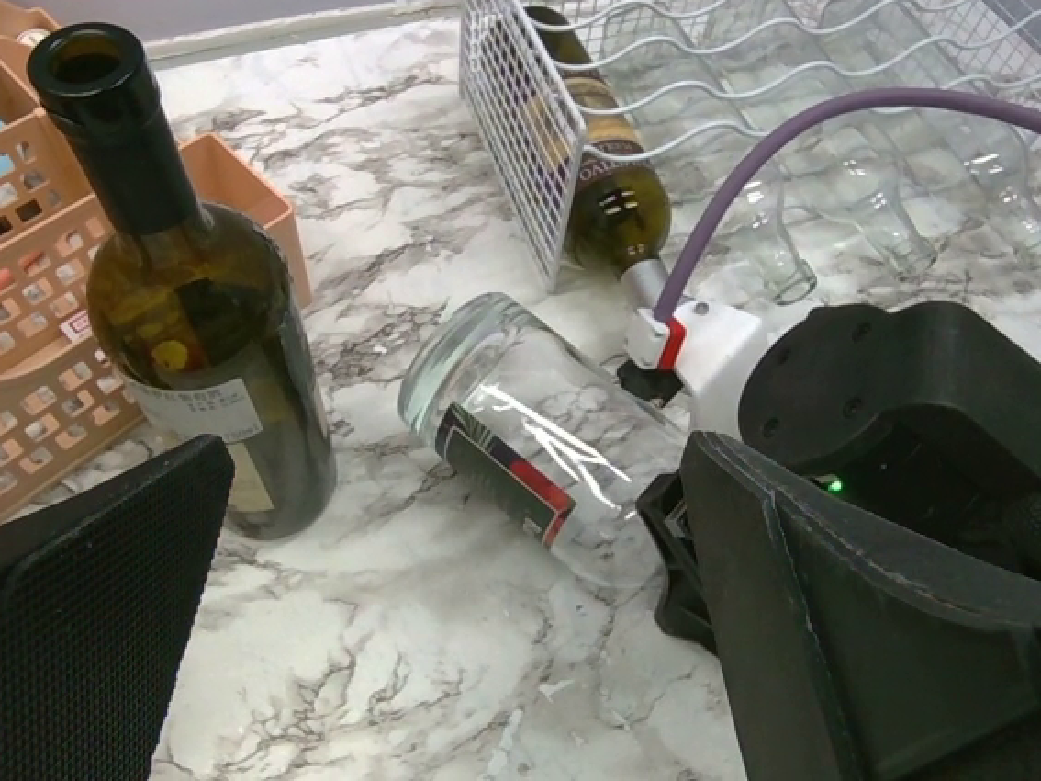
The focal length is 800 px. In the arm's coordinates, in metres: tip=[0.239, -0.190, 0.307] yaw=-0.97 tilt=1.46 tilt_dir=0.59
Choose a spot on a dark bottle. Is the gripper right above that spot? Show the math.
Dark bottle: pixel (197, 322)
Spot straight below the gripper: (434, 714)
Error right in the image ≈ -0.086 m
Error up in the image ≈ 0.092 m
Image right, in the arm's axes = (cos(yaw), sin(yaw)) = (cos(-0.97), sin(-0.97)) = (0.565, -0.825)
Image up, in the arm's axes = (-sin(yaw), cos(yaw)) = (0.825, 0.565)
Move = error right × image right + error up × image up = -0.086 × (0.565, -0.825) + 0.092 × (0.825, 0.565) = (0.027, 0.123) m
Target = tip + move = (0.239, -0.190) + (0.027, 0.123) = (0.266, -0.067) m
Distance to move = √(0.027² + 0.123²) = 0.126 m
Lined up (within 0.02 m)? 0.126 ≥ 0.02, so no
